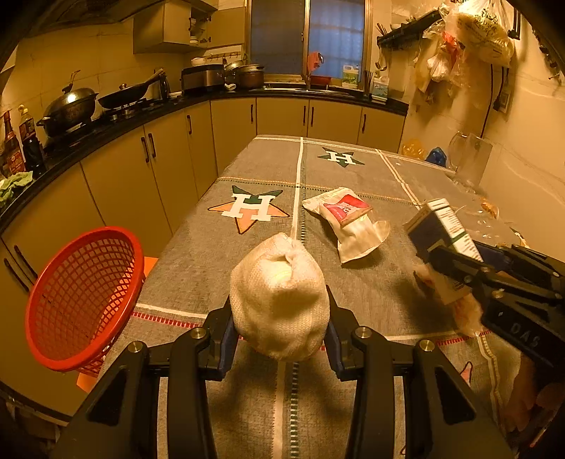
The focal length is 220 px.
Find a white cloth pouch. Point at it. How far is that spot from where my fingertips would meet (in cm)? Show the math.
Where the fingertips would meet: pixel (280, 291), depth: about 13.1 cm
White cloth pouch: pixel (279, 300), depth: about 7.5 cm
Forward = object depth - fingertip depth = 7.5 - 13.1 = -5.6 cm
Right of the fingertips: about 0.0 cm
Down from the fingertips: about -1.2 cm
Straight-line distance = sqrt(forward^2 + right^2 + down^2) = sqrt((-5.6)^2 + 0.0^2 + (-1.2)^2) = 5.7 cm
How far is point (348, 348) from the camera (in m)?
0.072
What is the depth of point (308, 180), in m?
0.351
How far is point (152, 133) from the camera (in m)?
0.838
